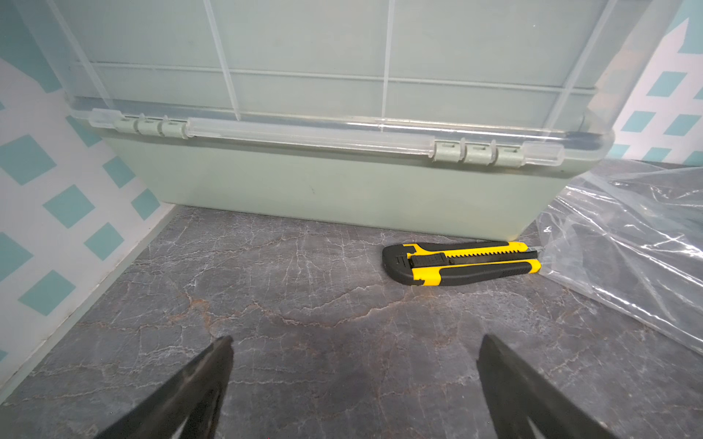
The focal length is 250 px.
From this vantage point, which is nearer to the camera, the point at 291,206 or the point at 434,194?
the point at 434,194

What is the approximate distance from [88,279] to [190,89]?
24.2cm

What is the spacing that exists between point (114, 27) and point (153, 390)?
22.4 centimetres

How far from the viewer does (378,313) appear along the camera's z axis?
0.202m

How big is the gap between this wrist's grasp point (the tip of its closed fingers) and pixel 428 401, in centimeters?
10.7

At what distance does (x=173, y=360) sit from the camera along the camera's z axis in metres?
0.177

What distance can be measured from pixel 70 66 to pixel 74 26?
30 mm

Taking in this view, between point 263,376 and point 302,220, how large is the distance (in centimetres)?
14.0

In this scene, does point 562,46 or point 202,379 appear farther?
point 562,46

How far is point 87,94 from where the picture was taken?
7.38 inches

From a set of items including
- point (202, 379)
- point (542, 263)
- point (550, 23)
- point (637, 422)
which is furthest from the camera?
point (542, 263)

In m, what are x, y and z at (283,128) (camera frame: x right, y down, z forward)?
(-0.050, -0.056, 0.174)

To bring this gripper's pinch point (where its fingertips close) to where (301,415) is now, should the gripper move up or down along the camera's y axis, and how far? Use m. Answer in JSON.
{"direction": "down", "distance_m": 0.071}

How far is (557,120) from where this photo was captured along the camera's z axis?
6.06 inches

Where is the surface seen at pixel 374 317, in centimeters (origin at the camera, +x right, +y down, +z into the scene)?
(1.6, 8.0, 20.0)

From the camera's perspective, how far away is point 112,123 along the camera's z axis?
7.36 inches

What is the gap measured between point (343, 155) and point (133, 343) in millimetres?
206

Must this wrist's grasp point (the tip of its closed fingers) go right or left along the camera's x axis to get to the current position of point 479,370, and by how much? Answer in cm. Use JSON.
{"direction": "right", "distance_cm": 4.9}

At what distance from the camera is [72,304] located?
250 mm

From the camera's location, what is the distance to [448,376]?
17.2cm

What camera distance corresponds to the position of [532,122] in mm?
156

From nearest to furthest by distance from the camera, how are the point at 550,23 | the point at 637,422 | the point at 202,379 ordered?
1. the point at 202,379
2. the point at 550,23
3. the point at 637,422

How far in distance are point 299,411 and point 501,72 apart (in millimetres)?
230

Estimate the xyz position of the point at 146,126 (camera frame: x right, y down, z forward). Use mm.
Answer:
(-154, -60, 182)

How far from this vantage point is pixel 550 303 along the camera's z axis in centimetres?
21.0

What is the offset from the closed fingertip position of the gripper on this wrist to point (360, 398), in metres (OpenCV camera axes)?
(0.004, 0.066, 0.068)

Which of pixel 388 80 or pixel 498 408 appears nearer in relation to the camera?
pixel 498 408
